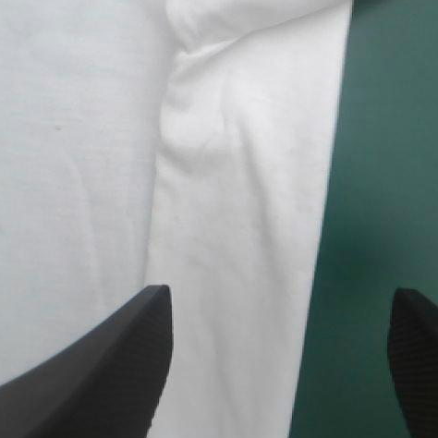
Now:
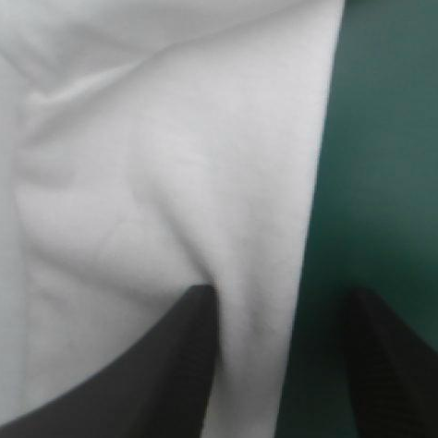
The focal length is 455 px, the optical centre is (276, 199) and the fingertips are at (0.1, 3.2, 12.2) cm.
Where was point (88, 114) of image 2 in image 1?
[204, 69]
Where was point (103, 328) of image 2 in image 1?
[196, 207]
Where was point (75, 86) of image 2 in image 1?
[203, 50]
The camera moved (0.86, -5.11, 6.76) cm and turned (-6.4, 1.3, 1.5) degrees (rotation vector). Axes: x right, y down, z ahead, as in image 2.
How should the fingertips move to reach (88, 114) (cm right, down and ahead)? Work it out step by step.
Same point in image 1: (204, 69)
Lens distortion: small
With the camera's turn undone = (204, 69) rotated by (6.4, -1.3, -1.5) degrees = (186, 14)
Shift in y = 14 - 114 = -100 px
Pixels from centre = 14 - 199 = -185 px
Depth = (focal length * move down - pixels from centre * move ahead) / shift = (455 * (-5.11) - (-185) * 6.76) / (-100) = (-2325.05 - (-1250.6)) / (-100) = -1074.45 / (-100) = 10.7 cm
Right of the camera = (x - centre x) * depth / focal length = (88 - 276) * 10.7 / 455 = -4.4 cm
Down from the camera = (y - centre y) * depth / focal length = (114 - 199) * 10.7 / 455 = -2.0 cm
From the fingertips = (right, down, depth) - fingertips = (-4.4, -2.0, 10.7) - (0.1, 3.2, 12.2) = (-4.5, -5.2, -1.5) cm
Between the fingers? no
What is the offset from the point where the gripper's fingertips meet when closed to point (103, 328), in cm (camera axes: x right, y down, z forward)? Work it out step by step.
Same point in image 1: (196, 207)
Lens distortion: small
With the camera's turn undone = (196, 207) rotated by (6.4, -1.3, -1.5) degrees = (185, 158)
Shift in y = 158 - 328 = -170 px
Pixels from centre = 158 - 199 = -41 px
Depth = (focal length * move down - pixels from centre * move ahead) / shift = (455 * (-5.11) - (-41) * 6.76) / (-170) = (-2325.05 - (-277.16)) / (-170) = -2047.89 / (-170) = 12.0 cm
Right of the camera = (x - centre x) * depth / focal length = (103 - 276) * 12.0 / 455 = -4.6 cm
Down from the camera = (y - centre y) * depth / focal length = (328 - 199) * 12.0 / 455 = 3.4 cm
From the fingertips = (right, down, depth) - fingertips = (-4.6, 3.4, 12.0) - (0.1, 3.2, 12.2) = (-4.7, 0.2, -0.2) cm
Between the fingers? maybe
